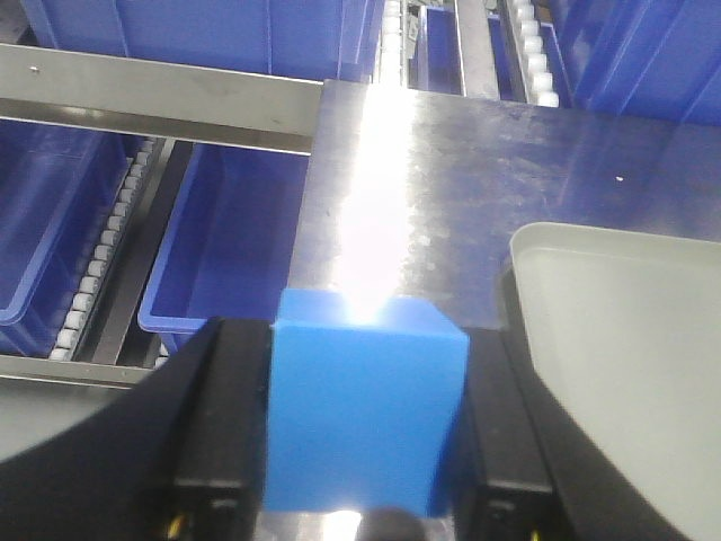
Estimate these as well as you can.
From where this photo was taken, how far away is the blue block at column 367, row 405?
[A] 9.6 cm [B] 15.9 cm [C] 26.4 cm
A
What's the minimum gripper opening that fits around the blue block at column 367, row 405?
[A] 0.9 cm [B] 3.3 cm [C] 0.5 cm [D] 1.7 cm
B
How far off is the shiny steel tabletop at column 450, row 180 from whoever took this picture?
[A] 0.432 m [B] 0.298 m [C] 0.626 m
A
